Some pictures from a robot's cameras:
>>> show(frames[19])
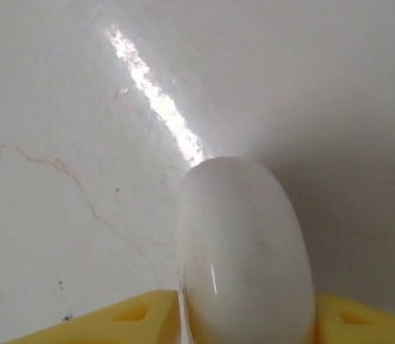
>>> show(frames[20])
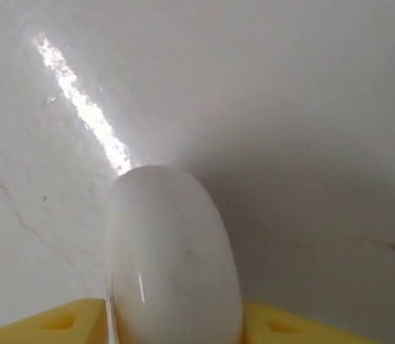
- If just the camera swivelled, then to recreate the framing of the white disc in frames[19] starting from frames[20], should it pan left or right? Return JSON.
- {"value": "left"}
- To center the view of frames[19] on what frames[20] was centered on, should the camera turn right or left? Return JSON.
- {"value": "right"}
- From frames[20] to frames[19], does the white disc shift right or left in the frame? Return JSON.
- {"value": "right"}
